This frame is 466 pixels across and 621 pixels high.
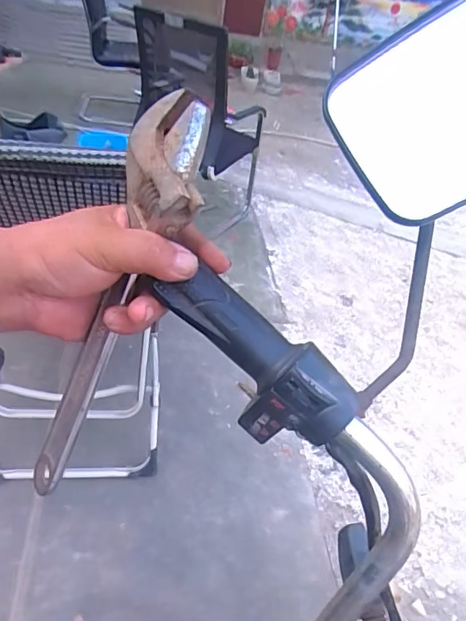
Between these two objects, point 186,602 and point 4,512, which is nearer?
point 186,602

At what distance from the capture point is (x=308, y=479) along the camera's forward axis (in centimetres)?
148.5

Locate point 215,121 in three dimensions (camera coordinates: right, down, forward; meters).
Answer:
(-0.075, -0.786, 2.116)

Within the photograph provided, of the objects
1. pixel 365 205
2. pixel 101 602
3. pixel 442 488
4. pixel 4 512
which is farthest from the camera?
pixel 365 205

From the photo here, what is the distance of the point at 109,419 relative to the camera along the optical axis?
1346 millimetres

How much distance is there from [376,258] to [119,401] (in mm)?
1655

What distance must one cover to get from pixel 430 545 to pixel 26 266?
145.9cm

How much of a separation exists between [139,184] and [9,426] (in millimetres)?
1208

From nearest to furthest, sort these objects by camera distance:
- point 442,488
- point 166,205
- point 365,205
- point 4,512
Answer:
point 166,205 < point 4,512 < point 442,488 < point 365,205

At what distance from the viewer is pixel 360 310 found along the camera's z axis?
220.9 cm

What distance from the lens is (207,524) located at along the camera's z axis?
4.264ft

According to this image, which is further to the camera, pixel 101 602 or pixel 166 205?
pixel 101 602

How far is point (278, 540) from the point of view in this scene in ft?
4.58

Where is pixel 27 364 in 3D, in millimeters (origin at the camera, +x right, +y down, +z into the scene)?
(-698, 181, 1612)

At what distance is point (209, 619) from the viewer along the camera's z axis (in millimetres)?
1108

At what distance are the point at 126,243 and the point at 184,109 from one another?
0.09m

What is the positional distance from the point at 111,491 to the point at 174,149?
124.1 cm

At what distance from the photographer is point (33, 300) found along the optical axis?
0.990 ft

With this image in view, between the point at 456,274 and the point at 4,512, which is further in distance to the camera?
the point at 456,274

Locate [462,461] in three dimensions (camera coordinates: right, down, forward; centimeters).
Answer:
(75.1, 49.5, 160.5)

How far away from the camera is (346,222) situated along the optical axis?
105.45 inches

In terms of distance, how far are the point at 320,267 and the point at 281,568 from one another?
57.68 inches

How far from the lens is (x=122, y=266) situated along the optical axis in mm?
288
